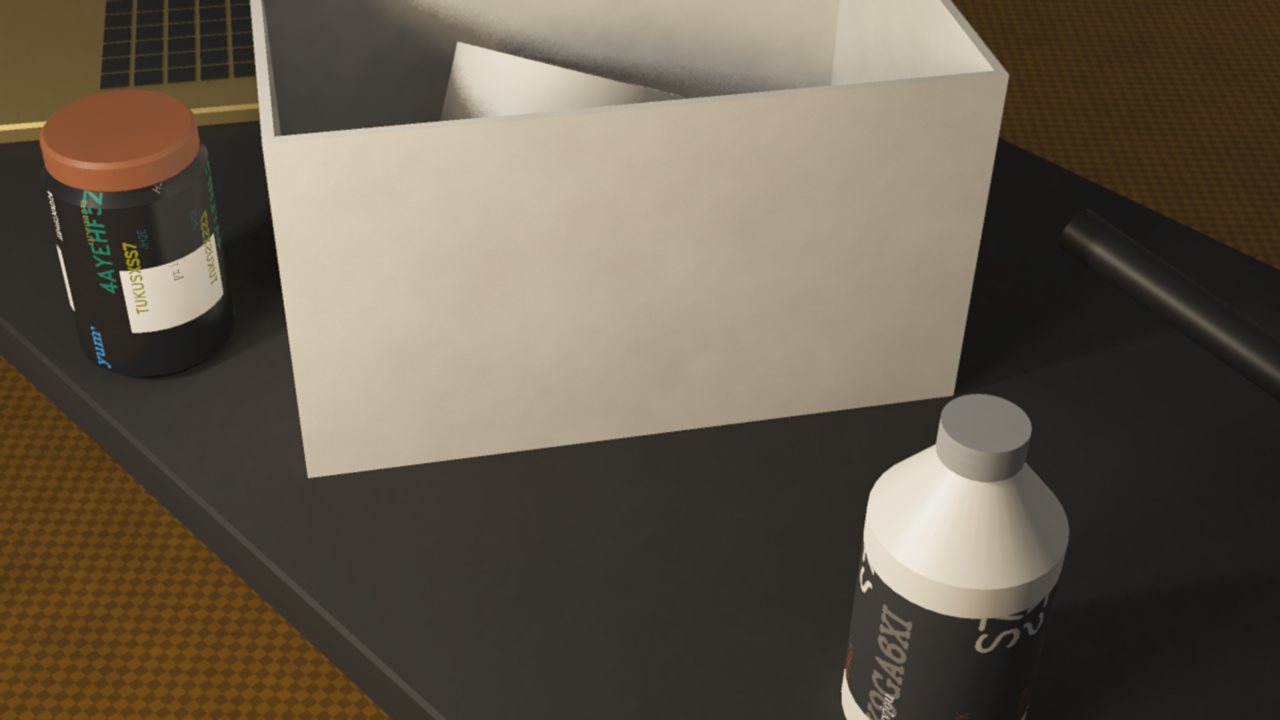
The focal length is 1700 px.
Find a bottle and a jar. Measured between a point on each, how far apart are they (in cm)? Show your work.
Bottle: at (956, 575), depth ≈ 56.7 cm
Jar: at (137, 232), depth ≈ 74.3 cm
Offset across the image ≈ 34.9 cm
Depth offset = 74.3 − 56.7 = 17.6 cm
Total distance = √(offset across the image² + depth offset²) = √(34.9² + 17.6²) = 39.1 cm
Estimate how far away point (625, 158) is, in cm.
68.0
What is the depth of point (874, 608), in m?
0.599
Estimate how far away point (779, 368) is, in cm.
76.7
